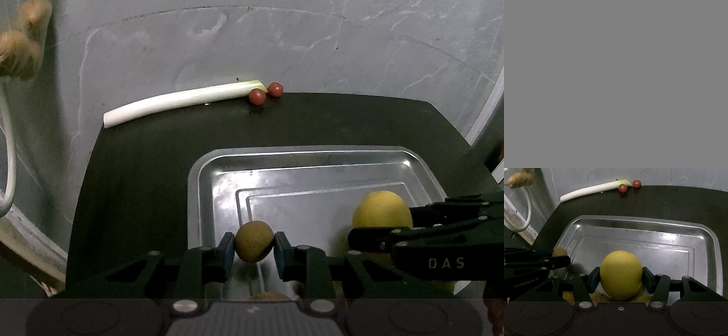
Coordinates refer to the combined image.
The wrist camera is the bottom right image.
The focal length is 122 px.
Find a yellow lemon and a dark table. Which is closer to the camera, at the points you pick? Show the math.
Yellow lemon: pixel (621, 274), depth ≈ 12.0 cm
Dark table: pixel (668, 206), depth ≈ 24.5 cm
Comparison: 12.0 < 24.5
Closer: yellow lemon
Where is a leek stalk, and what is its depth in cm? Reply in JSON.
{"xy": [595, 189], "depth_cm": 33.6}
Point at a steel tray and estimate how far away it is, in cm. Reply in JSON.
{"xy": [652, 225], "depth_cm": 20.7}
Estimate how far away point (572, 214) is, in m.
0.31
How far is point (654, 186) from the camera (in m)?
0.30
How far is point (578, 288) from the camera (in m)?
0.07
